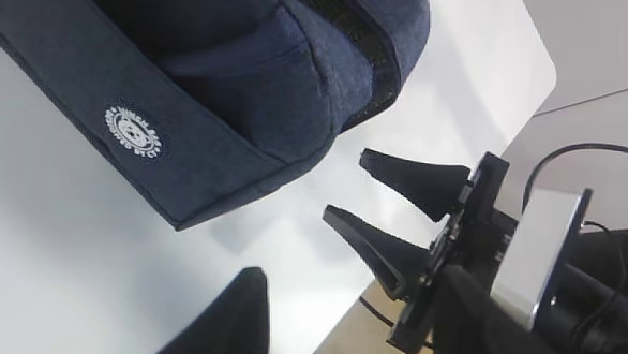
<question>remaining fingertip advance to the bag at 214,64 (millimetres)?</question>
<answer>136 mm.</answer>
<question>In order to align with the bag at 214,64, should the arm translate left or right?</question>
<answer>Left.</answer>
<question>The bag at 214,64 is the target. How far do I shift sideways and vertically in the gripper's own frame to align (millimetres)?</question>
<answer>61 mm left, then 33 mm up.</answer>
